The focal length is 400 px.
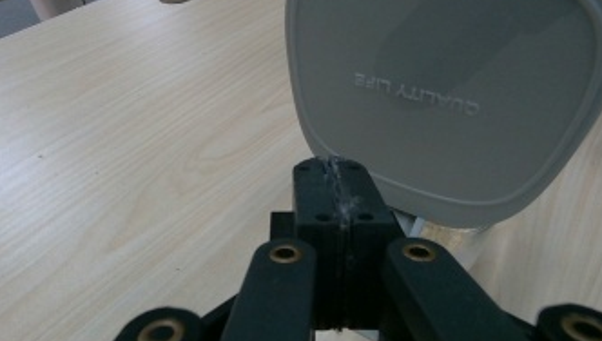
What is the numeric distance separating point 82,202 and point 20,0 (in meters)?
1.07

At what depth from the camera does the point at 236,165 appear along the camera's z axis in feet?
0.91

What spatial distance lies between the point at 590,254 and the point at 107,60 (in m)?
0.41

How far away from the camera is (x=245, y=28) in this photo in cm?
41.9

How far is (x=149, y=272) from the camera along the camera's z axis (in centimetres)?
22.2

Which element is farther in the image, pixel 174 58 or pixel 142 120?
pixel 174 58

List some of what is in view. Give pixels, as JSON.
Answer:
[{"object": "lid", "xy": [454, 69]}]

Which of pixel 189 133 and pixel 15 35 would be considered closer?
pixel 189 133

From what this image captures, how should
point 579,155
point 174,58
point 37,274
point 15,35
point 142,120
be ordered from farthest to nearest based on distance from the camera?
point 15,35, point 174,58, point 142,120, point 579,155, point 37,274

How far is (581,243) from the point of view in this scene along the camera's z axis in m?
0.23

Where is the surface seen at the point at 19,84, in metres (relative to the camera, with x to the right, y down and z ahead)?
(-0.260, -0.079, 0.354)

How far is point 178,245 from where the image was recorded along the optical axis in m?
0.23

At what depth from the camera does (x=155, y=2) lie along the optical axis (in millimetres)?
467

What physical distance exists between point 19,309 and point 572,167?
0.35 meters

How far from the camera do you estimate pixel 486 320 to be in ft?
0.18

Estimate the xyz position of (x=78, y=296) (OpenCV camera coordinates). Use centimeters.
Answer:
(-12.1, 6.9, 21.3)

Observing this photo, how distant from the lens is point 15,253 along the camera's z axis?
232mm

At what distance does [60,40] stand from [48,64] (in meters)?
0.05
